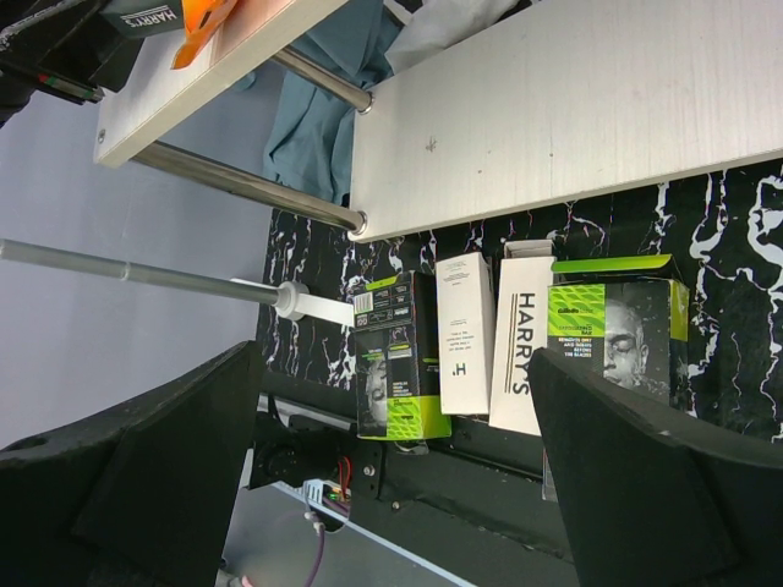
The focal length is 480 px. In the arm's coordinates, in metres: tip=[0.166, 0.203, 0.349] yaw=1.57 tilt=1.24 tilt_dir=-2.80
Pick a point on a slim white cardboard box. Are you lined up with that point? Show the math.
Slim white cardboard box: at (466, 300)
Going straight down, the gripper lands at: (670, 385)
Error right in the image ≈ -0.183 m
Error up in the image ≈ 0.095 m
Image right, in the arm's axes = (cos(yaw), sin(yaw)) = (cos(1.57), sin(1.57)) = (0.001, 1.000)
Image up, in the arm's axes = (-sin(yaw), cos(yaw)) = (-1.000, 0.001)
Move = error right × image right + error up × image up = -0.183 × (0.001, 1.000) + 0.095 × (-1.000, 0.001) = (-0.095, -0.183) m
Goal = tip + move = (0.166, 0.203) + (-0.095, -0.183) = (0.071, 0.020) m
Distance to move = √((-0.095)² + (-0.183)²) = 0.206 m
Lined up (within 0.02 m)? 0.206 ≥ 0.02, so no
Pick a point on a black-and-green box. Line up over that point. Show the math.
Black-and-green box: at (395, 308)
Going straight down, the gripper lands at: (670, 385)
Error right in the image ≈ -0.266 m
Error up in the image ≈ 0.095 m
Image right, in the arm's axes = (cos(yaw), sin(yaw)) = (cos(1.57), sin(1.57)) = (0.001, 1.000)
Image up, in the arm's axes = (-sin(yaw), cos(yaw)) = (-1.000, 0.001)
Move = error right × image right + error up × image up = -0.266 × (0.001, 1.000) + 0.095 × (-1.000, 0.001) = (-0.095, -0.266) m
Goal = tip + move = (0.166, 0.203) + (-0.095, -0.266) = (0.071, -0.063) m
Distance to move = √((-0.095)² + (-0.266)²) = 0.282 m
Already lined up (within 0.02 m)? 0.282 ≥ 0.02, so no
